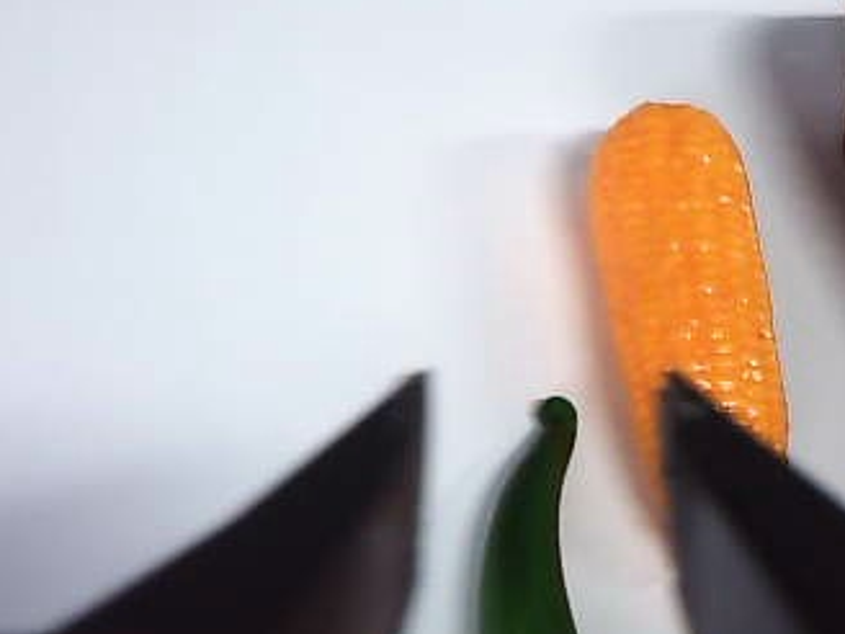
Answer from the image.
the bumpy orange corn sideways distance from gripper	0.04 m to the right
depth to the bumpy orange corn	0.33 m
